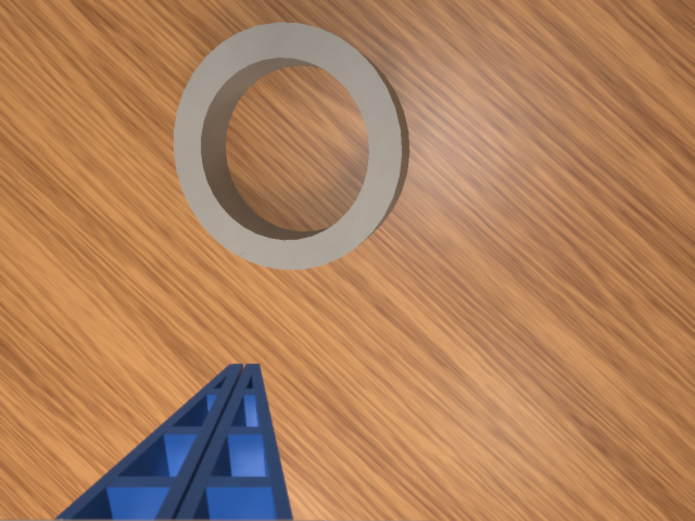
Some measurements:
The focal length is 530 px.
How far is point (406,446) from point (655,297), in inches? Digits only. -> 5.3
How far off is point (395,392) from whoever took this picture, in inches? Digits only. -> 10.3
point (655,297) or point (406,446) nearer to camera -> point (655,297)
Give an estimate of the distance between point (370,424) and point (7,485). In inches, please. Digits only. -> 9.9
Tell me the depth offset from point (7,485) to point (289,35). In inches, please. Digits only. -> -5.1
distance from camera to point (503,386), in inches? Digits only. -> 9.7
